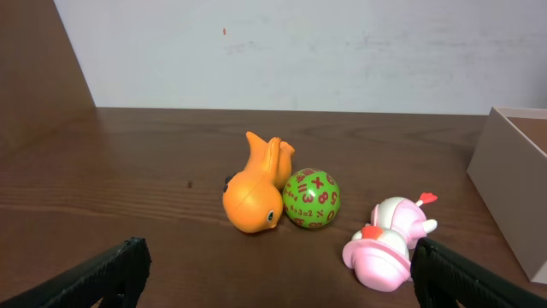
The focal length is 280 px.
<question>If the picture loses rows of pixels from its top, does the pink-and-white toy near (x=374, y=253) outlast the green ball?</question>
<answer>Yes.</answer>
<question>To place a cup beside the pink-and-white toy near (x=374, y=253) on the side away from the orange toy near (x=251, y=198), should it go right or left of the pink-and-white toy near (x=374, y=253) in the image?</question>
<answer>Right.</answer>
<question>If I drag the pink-and-white toy near (x=374, y=253) straight toward the orange toy near (x=251, y=198), which way does it move in the image, left or right?</question>
<answer>Left.</answer>
